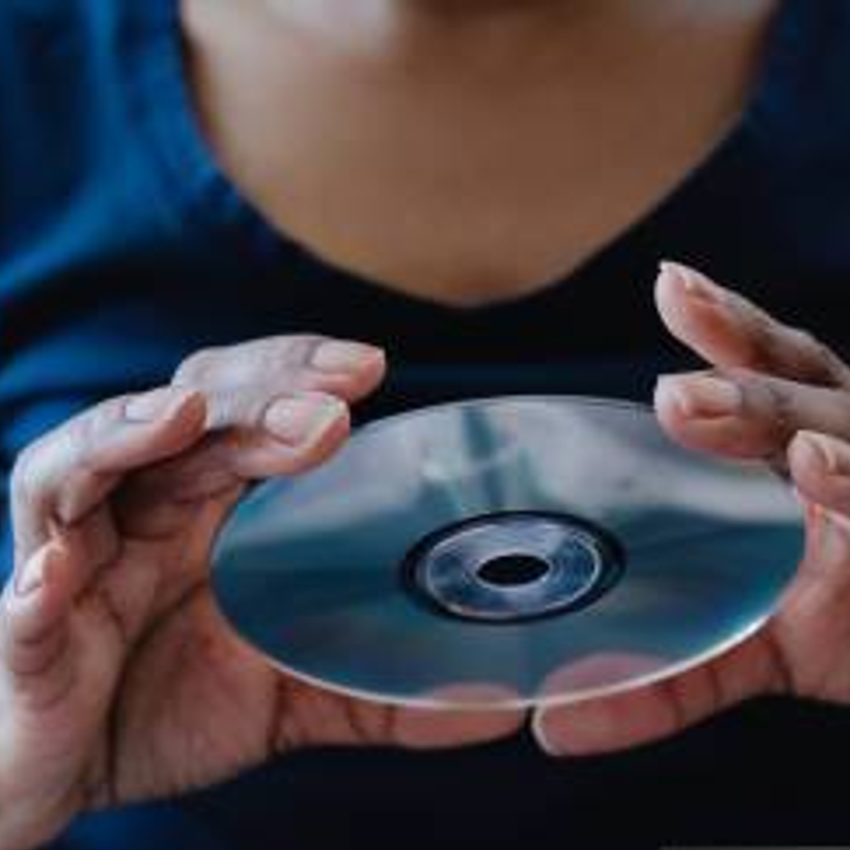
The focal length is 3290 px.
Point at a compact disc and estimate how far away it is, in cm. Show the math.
Position in the image: (508, 554)
Edges: (215, 575), (802, 533)
Apparent size = sqrt((802 - 215)**2 + (575 - 533)**2) = 589 px
Physical size ~ 12.0 cm
Depth = focal length * physical size / apparent size = 3290 * 12.0 / 589 = 67.0 cm
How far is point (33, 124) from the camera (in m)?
0.884
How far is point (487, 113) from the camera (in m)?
0.861
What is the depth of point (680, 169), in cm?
85.3
